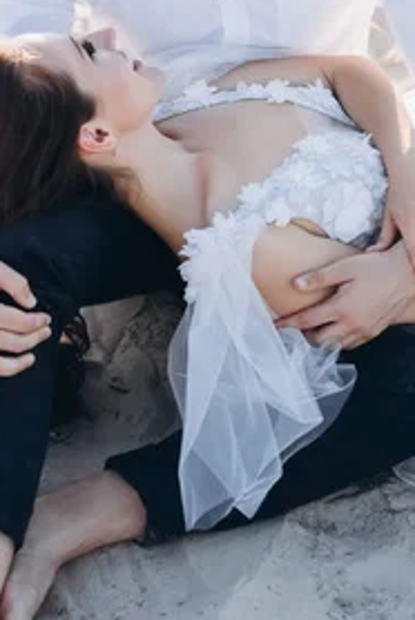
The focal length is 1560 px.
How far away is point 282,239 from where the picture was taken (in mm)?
3199

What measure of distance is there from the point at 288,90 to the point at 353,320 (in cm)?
60

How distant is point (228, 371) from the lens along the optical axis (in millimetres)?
3128

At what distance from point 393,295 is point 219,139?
0.51 meters

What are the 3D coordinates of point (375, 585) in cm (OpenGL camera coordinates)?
(32, -52, -298)

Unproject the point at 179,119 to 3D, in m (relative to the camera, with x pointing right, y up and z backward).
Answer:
(-0.06, 0.43, -3.48)

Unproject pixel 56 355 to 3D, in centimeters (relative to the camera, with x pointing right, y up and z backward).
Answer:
(-30, -9, -310)

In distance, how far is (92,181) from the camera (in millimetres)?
3251

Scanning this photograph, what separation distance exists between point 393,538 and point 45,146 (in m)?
1.03

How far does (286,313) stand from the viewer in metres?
3.26

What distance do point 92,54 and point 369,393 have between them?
0.90 m

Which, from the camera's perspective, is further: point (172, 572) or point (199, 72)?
point (199, 72)

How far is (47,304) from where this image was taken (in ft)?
9.95

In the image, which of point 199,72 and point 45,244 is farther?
point 199,72

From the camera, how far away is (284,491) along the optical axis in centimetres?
311

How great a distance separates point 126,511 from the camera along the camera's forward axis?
309 centimetres

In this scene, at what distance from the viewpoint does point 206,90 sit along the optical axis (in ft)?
11.5

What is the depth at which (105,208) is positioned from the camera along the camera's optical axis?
323 centimetres

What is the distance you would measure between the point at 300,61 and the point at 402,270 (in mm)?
631

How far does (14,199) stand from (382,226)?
0.79 m
